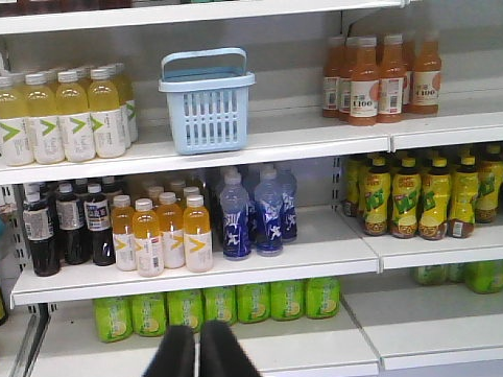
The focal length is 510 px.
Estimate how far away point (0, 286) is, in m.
1.573
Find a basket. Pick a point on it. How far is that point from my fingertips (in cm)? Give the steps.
Where the fingertips would meet: pixel (195, 359), depth: about 12.0 cm
Basket: pixel (207, 98), depth: about 105.4 cm
Forward = object depth - fingertip depth = 105.4 - 12.0 = 93.4 cm
Right of the fingertips: about 2.7 cm
Down from the fingertips: about -30.1 cm
Total distance = sqrt(forward^2 + right^2 + down^2) = sqrt(93.4^2 + 2.7^2 + (-30.1)^2) = 98.2 cm
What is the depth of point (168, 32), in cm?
136.2
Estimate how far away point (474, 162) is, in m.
1.257
